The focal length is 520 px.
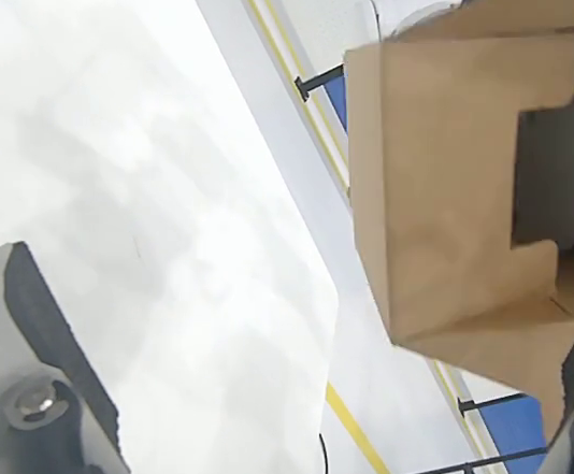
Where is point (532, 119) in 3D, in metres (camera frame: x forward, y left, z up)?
(0.153, -0.076, 0.036)

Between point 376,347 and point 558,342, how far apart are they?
2.698 metres

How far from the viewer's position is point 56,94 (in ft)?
1.181

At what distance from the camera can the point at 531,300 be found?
14.9 centimetres

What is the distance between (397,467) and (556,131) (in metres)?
2.574

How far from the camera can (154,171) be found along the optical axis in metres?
0.438

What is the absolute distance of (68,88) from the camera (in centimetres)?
37.3

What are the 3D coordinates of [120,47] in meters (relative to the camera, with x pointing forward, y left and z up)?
(0.448, 0.139, 0.158)

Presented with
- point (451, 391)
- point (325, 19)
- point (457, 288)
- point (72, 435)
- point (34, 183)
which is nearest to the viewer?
point (72, 435)

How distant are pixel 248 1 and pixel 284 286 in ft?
8.557

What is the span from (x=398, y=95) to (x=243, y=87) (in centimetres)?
236.8

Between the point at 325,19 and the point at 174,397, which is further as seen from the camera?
the point at 325,19

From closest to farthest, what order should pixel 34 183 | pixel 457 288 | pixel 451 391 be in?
pixel 457 288 < pixel 34 183 < pixel 451 391

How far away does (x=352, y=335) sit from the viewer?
2.520m

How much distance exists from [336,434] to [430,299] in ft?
6.626

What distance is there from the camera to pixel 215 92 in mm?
596

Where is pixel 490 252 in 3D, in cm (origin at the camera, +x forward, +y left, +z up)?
(14.1, -5.8, -0.4)

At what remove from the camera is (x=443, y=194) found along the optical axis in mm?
133

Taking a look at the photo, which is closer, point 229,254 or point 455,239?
point 455,239

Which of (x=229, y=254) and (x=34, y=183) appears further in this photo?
(x=229, y=254)

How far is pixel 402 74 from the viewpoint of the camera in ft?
0.401

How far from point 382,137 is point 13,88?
282 mm

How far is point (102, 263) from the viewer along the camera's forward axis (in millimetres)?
348
